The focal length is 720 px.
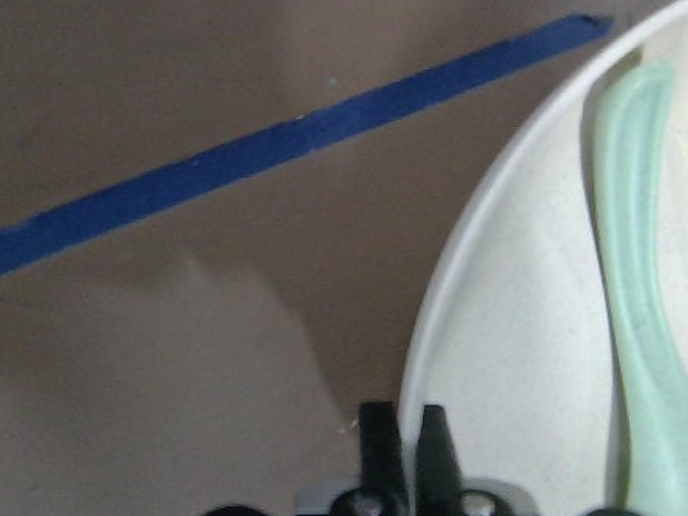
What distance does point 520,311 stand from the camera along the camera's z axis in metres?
0.186

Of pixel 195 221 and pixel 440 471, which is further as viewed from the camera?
pixel 195 221

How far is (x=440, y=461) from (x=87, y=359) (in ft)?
0.312

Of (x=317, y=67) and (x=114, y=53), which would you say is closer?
(x=114, y=53)

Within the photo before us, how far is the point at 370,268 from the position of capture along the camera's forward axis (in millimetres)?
206

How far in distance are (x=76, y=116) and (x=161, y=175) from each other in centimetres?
2.4

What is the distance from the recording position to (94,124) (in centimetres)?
16.5

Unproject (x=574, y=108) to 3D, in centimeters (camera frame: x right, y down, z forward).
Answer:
(5.7, -3.7, 17.7)

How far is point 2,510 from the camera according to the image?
0.589ft

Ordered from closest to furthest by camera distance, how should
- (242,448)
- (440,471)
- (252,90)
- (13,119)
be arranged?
(440,471) → (13,119) → (252,90) → (242,448)

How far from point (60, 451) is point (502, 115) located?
0.496 ft

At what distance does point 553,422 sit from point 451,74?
0.100 meters

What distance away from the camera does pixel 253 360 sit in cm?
19.7

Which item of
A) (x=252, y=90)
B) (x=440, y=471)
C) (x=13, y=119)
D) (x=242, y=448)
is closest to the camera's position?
(x=440, y=471)

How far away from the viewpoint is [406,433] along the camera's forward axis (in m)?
0.150

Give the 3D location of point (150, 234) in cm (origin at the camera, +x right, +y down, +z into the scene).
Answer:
(-4.8, -0.6, 17.8)

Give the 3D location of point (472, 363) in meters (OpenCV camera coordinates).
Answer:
(0.032, 0.026, 0.182)

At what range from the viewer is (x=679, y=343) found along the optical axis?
21.3 centimetres

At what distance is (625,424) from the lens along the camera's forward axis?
0.212m

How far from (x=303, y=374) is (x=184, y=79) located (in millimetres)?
87

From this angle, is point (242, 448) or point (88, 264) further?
point (242, 448)

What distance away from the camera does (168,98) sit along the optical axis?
170mm

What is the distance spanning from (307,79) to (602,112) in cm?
7.5
